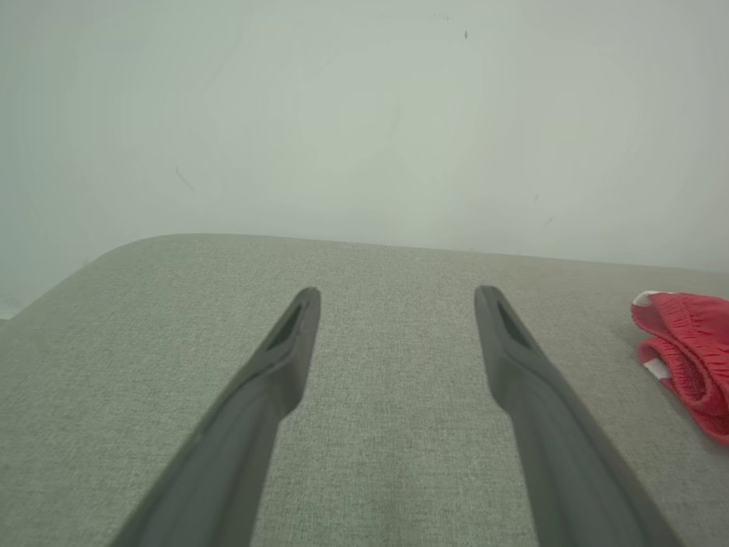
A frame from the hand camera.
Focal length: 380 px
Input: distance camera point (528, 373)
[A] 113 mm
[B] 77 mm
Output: [B] 77 mm
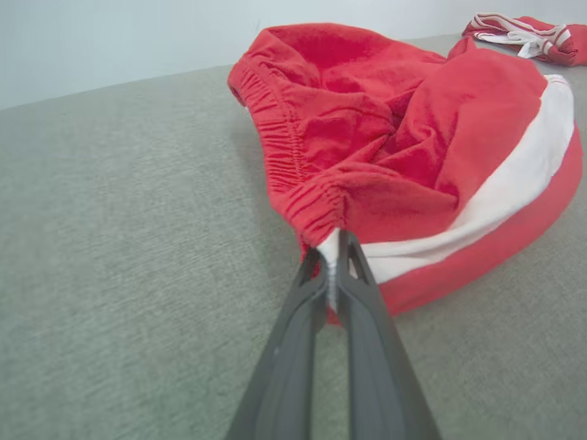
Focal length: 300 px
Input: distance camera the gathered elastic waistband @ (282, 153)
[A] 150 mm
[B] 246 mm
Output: [A] 150 mm
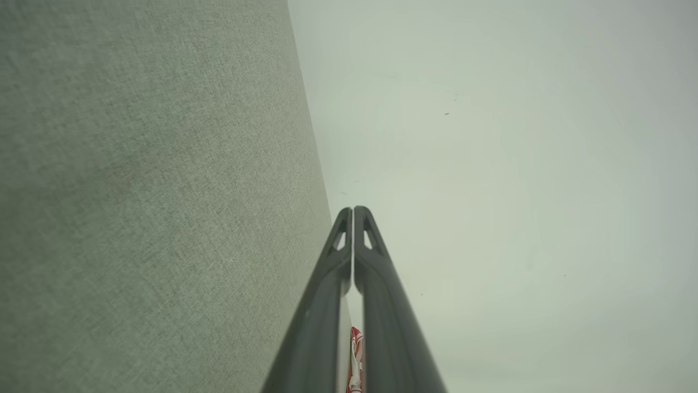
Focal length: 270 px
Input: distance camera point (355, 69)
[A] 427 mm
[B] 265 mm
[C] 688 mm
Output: [A] 427 mm
